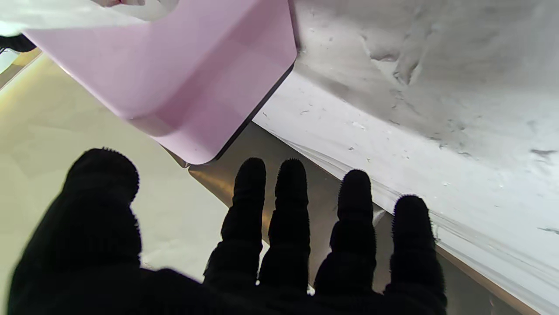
- How far is it from the point at column 51, row 187 over to the point at column 543, row 18 in cm? A rough figure will do.
- around 82 centimeters
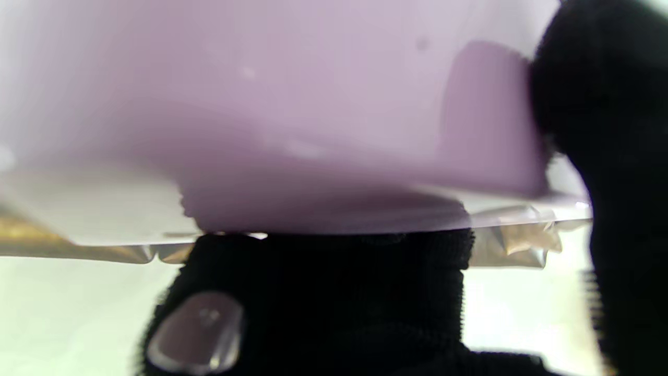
- How far is it from the point at column 45, row 249 over to the point at column 114, row 285 in cm? A rough figure will do.
- around 8 centimeters
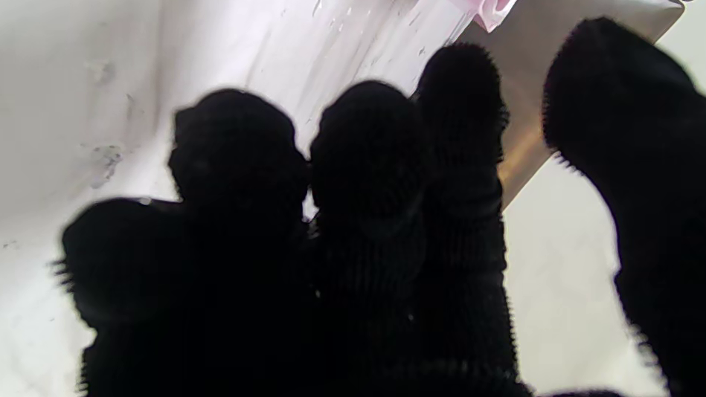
- How far is it from the point at column 677, row 265 over to the point at column 18, row 231 in cm? A rough figure will do.
- around 18 centimeters
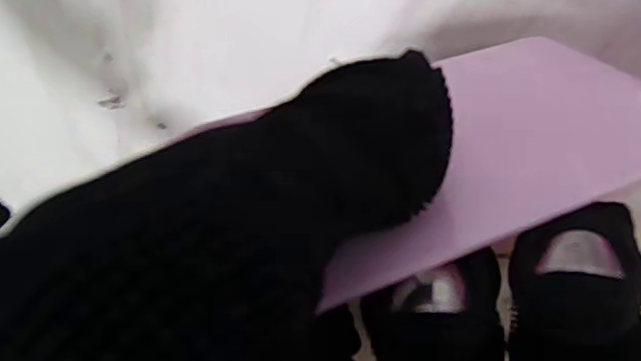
- How far is it from the point at column 374, row 16 over to the point at column 483, row 15 in cm? A rough figure will do.
- around 4 centimeters
